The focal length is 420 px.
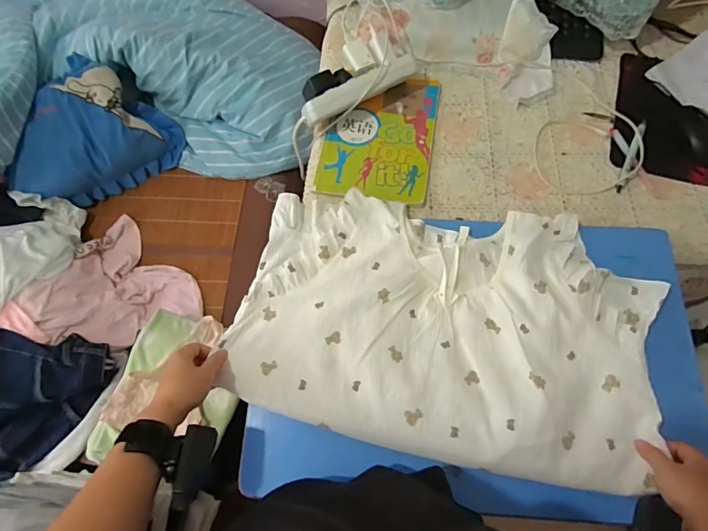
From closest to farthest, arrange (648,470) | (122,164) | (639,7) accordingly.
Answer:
(648,470), (639,7), (122,164)

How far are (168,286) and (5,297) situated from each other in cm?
30.8

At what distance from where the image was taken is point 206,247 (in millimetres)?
1047

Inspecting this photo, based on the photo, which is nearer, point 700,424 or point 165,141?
point 700,424

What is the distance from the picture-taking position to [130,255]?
1023 millimetres

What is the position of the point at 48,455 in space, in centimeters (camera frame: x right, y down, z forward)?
(-61.8, 38.4, 85.8)

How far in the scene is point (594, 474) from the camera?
0.507 m

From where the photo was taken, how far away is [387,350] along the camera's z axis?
56.1 centimetres

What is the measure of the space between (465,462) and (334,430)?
164 mm

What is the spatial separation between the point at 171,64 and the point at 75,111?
238mm

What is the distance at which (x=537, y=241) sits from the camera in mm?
628

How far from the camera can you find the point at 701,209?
0.683 m

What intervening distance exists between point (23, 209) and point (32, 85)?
0.279 meters

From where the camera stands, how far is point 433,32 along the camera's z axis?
2.617ft

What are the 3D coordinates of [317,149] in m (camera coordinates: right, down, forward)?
(-0.064, -0.204, 0.747)

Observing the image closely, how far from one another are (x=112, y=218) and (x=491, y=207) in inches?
36.45

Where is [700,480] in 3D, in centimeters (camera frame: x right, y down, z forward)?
(37.0, 23.0, 45.3)

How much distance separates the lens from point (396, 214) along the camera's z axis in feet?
2.116

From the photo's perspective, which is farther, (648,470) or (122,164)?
(122,164)

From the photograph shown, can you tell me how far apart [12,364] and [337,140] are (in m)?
0.812

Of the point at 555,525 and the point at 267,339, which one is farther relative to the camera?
the point at 555,525

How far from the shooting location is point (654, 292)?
58.6cm

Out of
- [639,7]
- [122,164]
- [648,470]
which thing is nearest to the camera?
[648,470]
